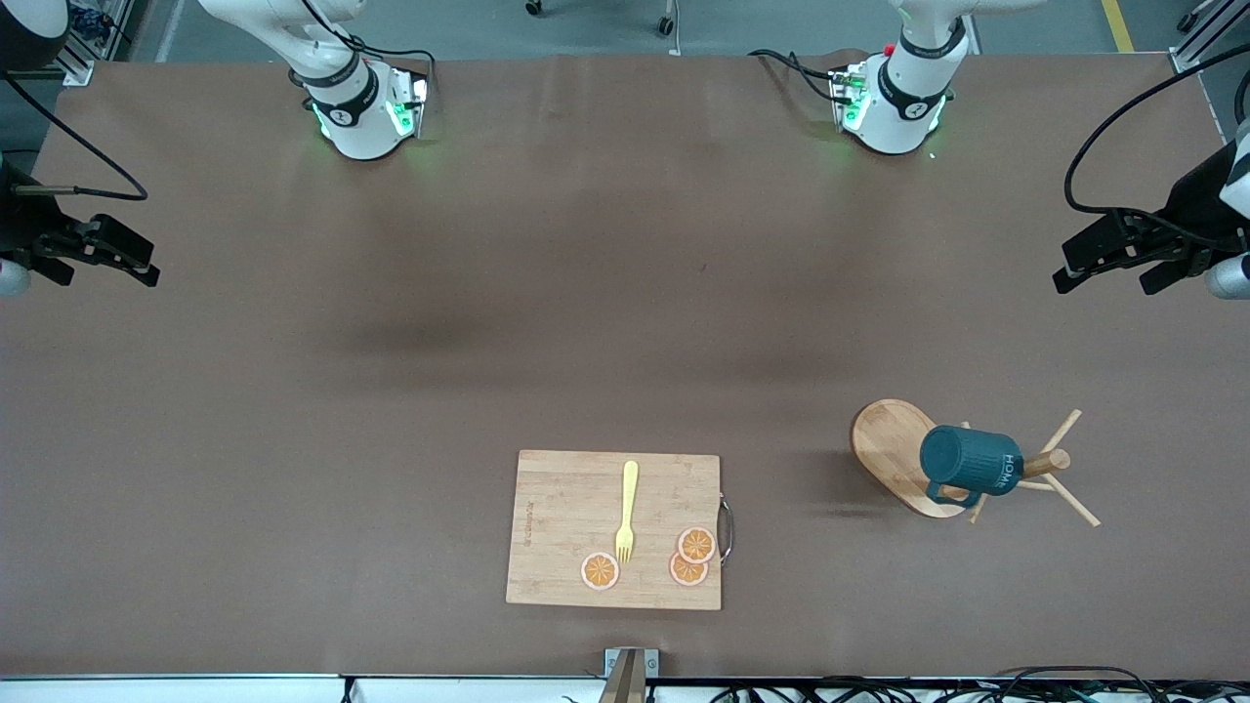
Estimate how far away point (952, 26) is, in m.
1.027
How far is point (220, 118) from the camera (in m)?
1.338
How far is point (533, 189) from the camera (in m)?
1.260
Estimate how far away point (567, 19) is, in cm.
249.1
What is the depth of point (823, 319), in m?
1.158
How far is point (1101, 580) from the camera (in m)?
0.986
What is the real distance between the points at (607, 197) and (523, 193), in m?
0.167
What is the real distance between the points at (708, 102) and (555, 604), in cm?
99.8
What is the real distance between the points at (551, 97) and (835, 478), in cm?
93.1
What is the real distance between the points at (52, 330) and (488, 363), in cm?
80.0
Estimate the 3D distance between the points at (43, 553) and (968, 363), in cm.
155.8
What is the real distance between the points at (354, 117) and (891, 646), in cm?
128.1
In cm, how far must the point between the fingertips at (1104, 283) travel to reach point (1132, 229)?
12.0
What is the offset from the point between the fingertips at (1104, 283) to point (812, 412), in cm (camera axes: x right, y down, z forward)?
-14.5, 16.9, 46.8
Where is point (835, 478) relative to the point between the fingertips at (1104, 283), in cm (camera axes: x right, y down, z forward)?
-11.9, 27.4, 43.1
